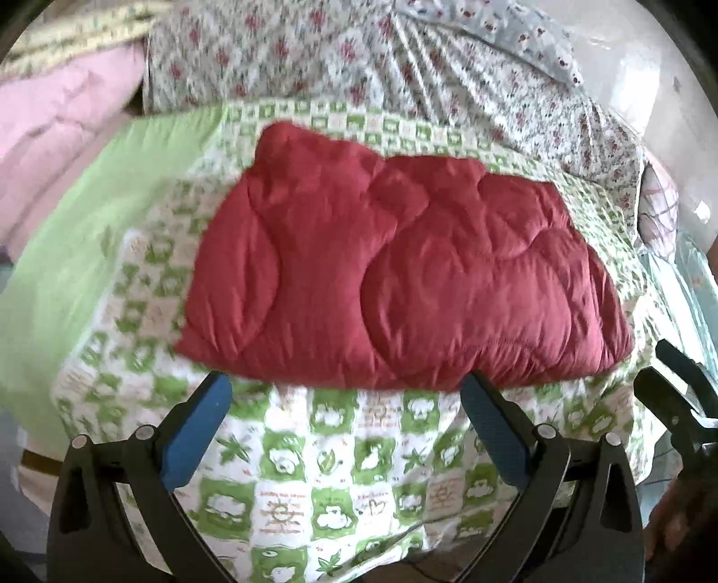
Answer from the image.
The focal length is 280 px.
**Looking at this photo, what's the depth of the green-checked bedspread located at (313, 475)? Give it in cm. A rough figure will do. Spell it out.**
eighteen centimetres

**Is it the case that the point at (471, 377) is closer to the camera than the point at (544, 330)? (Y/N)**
Y

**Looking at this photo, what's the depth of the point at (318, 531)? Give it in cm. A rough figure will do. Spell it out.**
fourteen centimetres

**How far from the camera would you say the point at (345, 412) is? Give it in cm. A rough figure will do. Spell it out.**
twenty-three centimetres

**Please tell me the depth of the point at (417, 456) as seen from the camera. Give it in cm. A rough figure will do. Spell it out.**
twenty-two centimetres

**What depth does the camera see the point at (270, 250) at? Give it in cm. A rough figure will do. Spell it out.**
twenty-one centimetres

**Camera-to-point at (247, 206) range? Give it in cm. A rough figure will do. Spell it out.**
twenty-four centimetres

